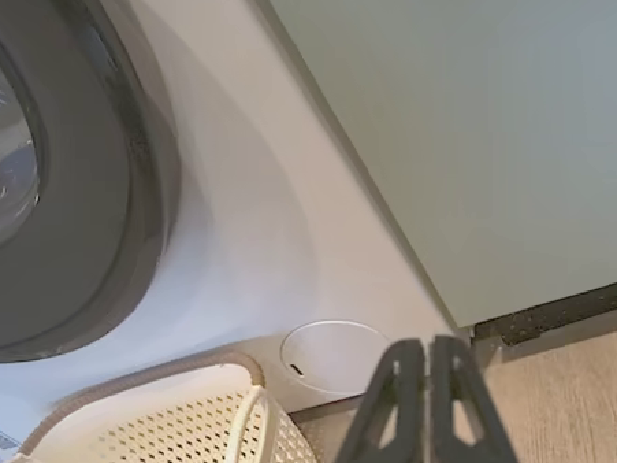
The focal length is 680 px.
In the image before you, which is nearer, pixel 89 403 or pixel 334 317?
pixel 334 317

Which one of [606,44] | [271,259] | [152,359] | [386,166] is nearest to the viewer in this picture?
[606,44]

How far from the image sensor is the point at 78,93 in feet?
1.418

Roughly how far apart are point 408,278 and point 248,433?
8.10 inches

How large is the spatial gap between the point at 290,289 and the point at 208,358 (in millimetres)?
121

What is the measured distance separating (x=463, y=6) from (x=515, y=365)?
360mm

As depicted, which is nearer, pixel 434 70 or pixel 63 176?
pixel 434 70

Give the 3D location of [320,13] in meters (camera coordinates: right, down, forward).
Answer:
(0.008, -0.129, 0.409)

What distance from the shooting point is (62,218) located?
0.514 meters

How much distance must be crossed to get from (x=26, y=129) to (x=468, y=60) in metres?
0.308

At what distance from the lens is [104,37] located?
40.0cm

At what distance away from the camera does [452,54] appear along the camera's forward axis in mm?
413

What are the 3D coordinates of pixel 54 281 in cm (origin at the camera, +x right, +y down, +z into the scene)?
(-19.3, 4.0, 55.4)

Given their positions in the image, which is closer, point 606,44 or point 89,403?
point 606,44

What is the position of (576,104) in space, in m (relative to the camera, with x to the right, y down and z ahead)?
(0.175, -0.084, 0.422)

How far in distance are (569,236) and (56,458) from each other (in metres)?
0.537

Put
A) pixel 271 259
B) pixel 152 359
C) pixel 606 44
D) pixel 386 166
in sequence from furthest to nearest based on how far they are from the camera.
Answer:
pixel 152 359, pixel 271 259, pixel 386 166, pixel 606 44

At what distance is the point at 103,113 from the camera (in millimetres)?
433

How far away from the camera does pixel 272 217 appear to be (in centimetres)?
51.7

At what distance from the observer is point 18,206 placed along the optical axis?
0.546 meters

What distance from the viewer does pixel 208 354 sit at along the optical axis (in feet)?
2.090

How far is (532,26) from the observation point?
0.394m

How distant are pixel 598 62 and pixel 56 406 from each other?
2.033 ft
